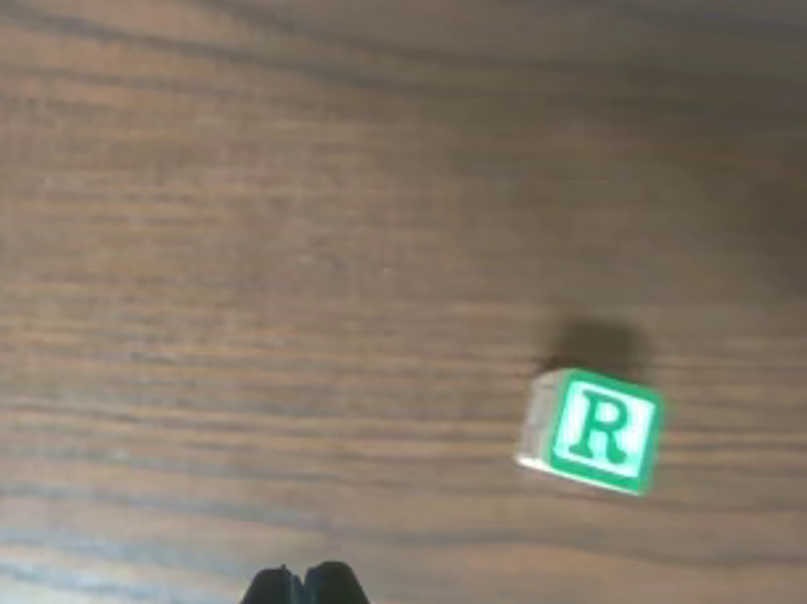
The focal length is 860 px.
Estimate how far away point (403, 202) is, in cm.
28.3
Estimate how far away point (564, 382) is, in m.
0.247
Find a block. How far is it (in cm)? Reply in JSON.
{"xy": [596, 414], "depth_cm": 24.5}
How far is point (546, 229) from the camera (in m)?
0.282
